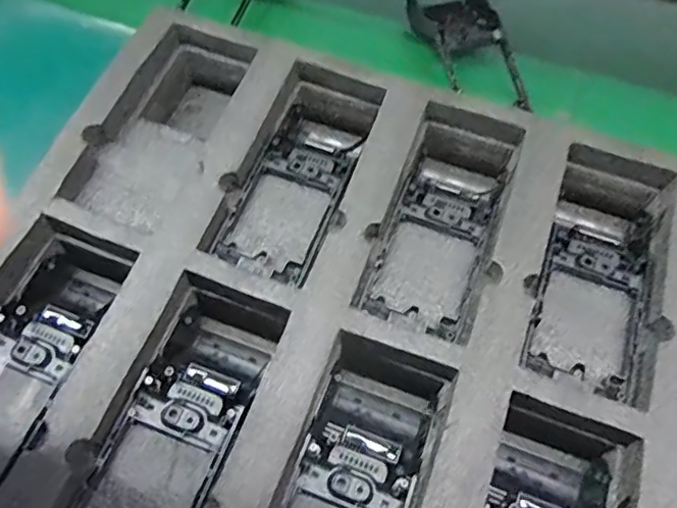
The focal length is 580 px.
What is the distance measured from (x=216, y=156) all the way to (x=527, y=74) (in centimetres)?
33.1

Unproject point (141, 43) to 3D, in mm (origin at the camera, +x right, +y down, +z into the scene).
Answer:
(-164, -175, 479)

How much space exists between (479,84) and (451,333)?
311 millimetres

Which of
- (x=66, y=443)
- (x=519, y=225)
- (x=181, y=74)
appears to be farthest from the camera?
(x=181, y=74)

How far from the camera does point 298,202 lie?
45.3 cm

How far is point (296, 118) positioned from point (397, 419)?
26.6cm

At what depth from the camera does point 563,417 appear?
365mm

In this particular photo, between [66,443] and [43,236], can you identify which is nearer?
[66,443]

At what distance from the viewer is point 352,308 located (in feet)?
1.27

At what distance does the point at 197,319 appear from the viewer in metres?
0.45

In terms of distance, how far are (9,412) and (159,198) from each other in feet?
0.58

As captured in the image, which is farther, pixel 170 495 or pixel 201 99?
pixel 201 99

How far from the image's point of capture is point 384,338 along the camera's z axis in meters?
0.38

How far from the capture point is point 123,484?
1.170 feet

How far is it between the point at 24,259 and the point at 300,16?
15.89 inches

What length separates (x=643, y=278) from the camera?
41.5cm

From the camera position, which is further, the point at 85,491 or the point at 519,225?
the point at 519,225

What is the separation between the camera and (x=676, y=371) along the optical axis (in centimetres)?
37.3

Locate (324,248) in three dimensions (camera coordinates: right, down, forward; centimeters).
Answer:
(-1.0, -0.4, 40.8)

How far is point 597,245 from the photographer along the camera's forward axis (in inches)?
17.35

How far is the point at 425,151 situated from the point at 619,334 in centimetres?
20.3

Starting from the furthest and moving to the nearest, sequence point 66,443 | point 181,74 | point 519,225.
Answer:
1. point 181,74
2. point 519,225
3. point 66,443

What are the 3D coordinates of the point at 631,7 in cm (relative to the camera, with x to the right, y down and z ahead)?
(36.1, -30.3, 71.3)
